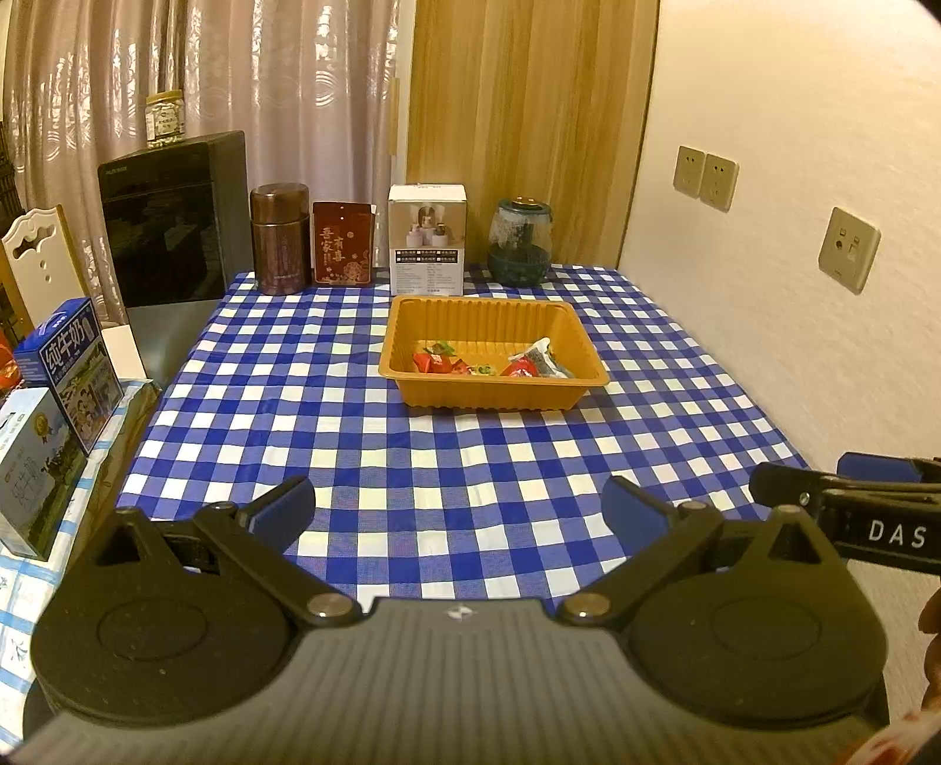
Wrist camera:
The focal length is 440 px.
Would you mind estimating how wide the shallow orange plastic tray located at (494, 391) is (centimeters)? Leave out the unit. 27.2
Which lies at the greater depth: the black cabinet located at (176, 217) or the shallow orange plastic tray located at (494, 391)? black cabinet
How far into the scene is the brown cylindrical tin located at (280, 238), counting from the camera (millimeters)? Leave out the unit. 702
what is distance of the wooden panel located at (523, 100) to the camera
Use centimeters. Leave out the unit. 73.2
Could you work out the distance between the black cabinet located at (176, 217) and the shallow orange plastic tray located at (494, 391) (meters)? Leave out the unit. 0.815
